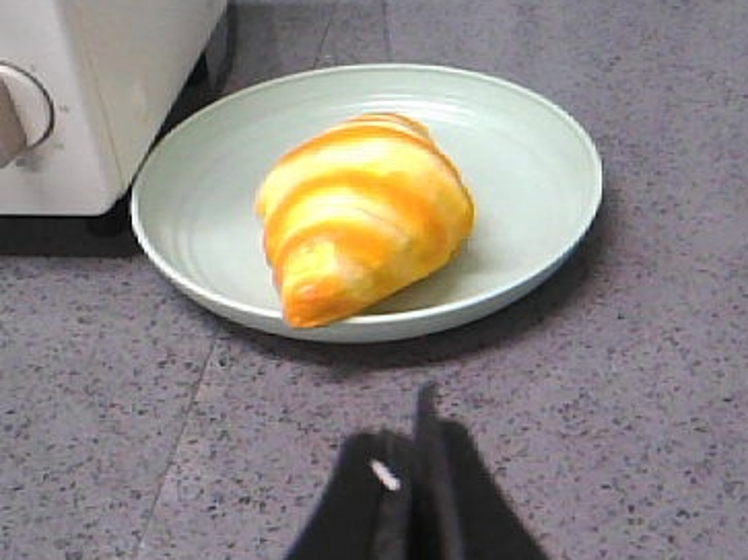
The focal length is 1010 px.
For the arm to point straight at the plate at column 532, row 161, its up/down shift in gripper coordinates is 0.06 m down.
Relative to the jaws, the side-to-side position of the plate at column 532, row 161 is 0.06 m right.
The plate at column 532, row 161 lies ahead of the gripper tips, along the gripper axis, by 0.34 m.
